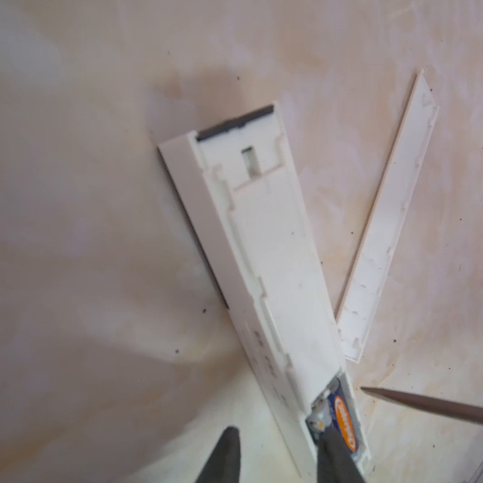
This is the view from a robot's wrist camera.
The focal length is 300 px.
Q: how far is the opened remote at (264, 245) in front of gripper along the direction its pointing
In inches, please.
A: Looks like 0.7 inches.
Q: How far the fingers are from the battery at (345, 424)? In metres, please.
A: Around 0.044 metres, I'd say.
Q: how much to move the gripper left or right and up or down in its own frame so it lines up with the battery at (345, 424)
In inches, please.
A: Go 1.1 inches right and 0.9 inches down.
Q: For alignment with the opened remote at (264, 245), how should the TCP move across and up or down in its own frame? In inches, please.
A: It's 0.1 inches left and 2.2 inches up.
